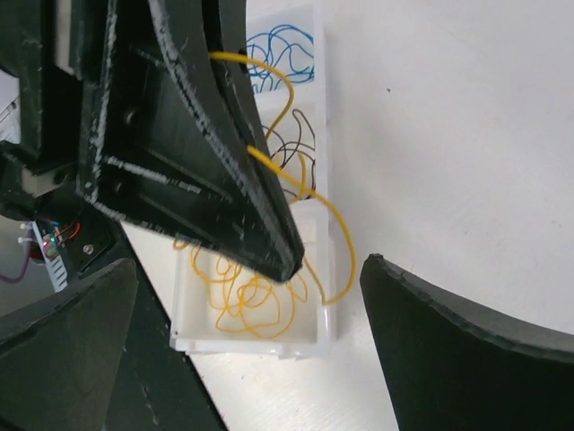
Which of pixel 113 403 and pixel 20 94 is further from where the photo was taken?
pixel 113 403

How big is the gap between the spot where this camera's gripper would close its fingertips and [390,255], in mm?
265

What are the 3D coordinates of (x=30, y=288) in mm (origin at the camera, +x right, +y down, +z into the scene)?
(-377, 107, 525)

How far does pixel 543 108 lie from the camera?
1.261 ft

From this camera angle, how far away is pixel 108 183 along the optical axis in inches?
5.44

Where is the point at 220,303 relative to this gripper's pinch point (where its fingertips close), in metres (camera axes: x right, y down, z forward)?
(-0.059, 0.079, 0.273)

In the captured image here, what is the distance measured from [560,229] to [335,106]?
0.248m

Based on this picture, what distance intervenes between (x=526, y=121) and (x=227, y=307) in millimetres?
350

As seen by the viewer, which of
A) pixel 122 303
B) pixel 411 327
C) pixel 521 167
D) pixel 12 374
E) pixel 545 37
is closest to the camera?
pixel 12 374

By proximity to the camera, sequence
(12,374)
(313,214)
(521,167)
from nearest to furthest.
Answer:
(12,374) → (313,214) → (521,167)

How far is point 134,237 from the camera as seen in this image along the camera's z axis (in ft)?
1.610

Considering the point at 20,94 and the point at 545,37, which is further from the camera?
the point at 545,37

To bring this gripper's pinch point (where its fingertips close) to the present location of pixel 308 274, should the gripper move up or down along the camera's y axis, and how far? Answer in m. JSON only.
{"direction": "down", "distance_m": 0.043}

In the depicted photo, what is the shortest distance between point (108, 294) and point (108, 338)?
0.046 ft

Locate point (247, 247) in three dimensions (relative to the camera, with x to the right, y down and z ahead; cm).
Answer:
(-1.5, 1.2, 14.3)

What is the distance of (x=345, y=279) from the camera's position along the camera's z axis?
1.284ft

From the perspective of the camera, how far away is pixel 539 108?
1.264 ft

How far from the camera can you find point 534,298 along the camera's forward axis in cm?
34.0

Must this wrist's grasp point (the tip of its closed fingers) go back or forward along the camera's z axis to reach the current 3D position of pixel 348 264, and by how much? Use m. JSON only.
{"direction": "forward", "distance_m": 0.247}

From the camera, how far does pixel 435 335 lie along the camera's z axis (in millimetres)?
94

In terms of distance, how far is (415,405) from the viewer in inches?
4.14

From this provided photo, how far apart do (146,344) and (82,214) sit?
21.6 centimetres

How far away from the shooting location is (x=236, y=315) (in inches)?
16.18

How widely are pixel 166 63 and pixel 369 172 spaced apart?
13.02 inches

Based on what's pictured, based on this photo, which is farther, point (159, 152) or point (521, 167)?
point (521, 167)

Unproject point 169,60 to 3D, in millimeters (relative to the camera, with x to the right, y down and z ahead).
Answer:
(-34, -45, 107)

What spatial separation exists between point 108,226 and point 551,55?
541mm
